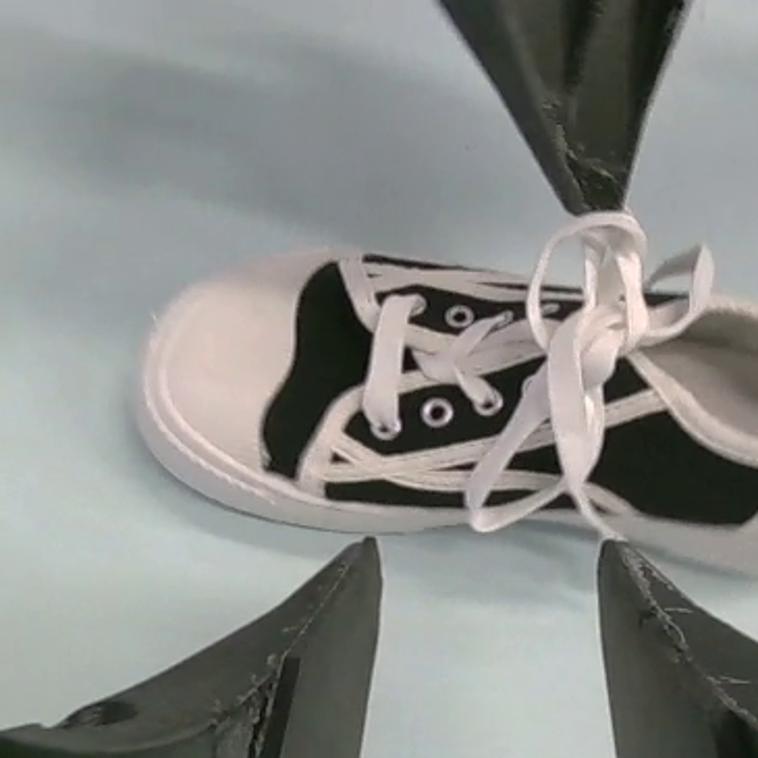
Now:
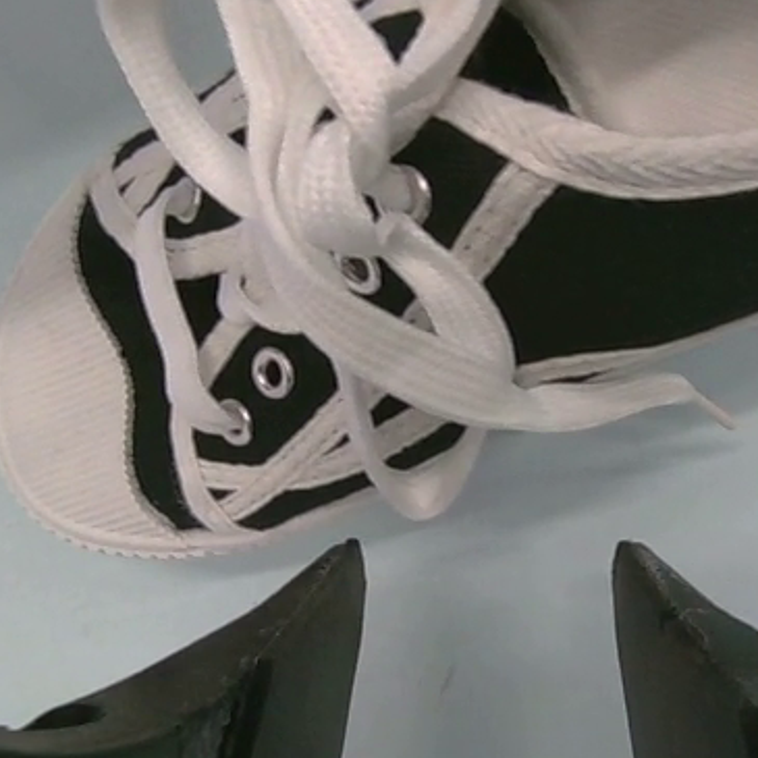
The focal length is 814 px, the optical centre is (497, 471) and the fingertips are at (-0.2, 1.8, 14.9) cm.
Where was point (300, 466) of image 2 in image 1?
[410, 469]
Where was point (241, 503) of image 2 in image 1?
[345, 472]
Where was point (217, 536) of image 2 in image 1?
[292, 487]
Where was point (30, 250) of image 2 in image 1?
[267, 262]
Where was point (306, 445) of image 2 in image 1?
[427, 459]
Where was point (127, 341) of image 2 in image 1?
[306, 346]
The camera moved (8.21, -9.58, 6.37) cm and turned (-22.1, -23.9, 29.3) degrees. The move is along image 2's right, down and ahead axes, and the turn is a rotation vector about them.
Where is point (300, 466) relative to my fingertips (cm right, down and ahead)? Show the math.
Match in image 1: (410, 469)
Lens distortion: small
Corrected for the turn = (410, 469) rotated by (22.1, 23.9, -29.3) degrees = (677, 97)
Parallax in x = 677 - 300 = 377 px
Pixels from centre = 677 - 497 = 180 px
Depth = (focal length * move right - pixels from centre * move ahead) / parallax = (814 * 8.21 - 180 * 6.37) / 377 = (6682.94 - 1146.6) / 377 = 5536.34 / 377 = 14.7 cm
Right of the camera = (x - centre x) * depth / focal length = (300 - 497) * 14.7 / 814 = -3.6 cm
Down from the camera = (y - centre y) * depth / focal length = (466 - 471) * 14.7 / 814 = -0.1 cm
Offset = (right, down, depth) - fingertips = (-3.6, -0.1, 14.7) - (-0.2, 1.8, 14.9) = (-3.4, -1.9, -0.2) cm
Would closing now pinch that exact spot? maybe
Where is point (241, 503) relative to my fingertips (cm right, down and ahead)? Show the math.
Match in image 1: (345, 472)
Lens distortion: small
Corrected for the turn = (345, 472) rotated by (22.1, 23.9, -29.3) degrees = (616, 142)
Parallax in x = 616 - 241 = 375 px
Pixels from centre = 616 - 497 = 119 px
Depth = (focal length * move right - pixels from centre * move ahead) / parallax = (814 * 8.21 - 119 * 6.37) / 375 = (6682.94 - 758.03) / 375 = 5924.91 / 375 = 15.8 cm
Right of the camera = (x - centre x) * depth / focal length = (241 - 497) * 15.8 / 814 = -5.0 cm
Down from the camera = (y - centre y) * depth / focal length = (503 - 471) * 15.8 / 814 = 0.6 cm
Offset = (right, down, depth) - fingertips = (-5.0, 0.6, 15.8) - (-0.2, 1.8, 14.9) = (-4.8, -1.2, 0.9) cm
Would closing now pinch that exact spot? maybe
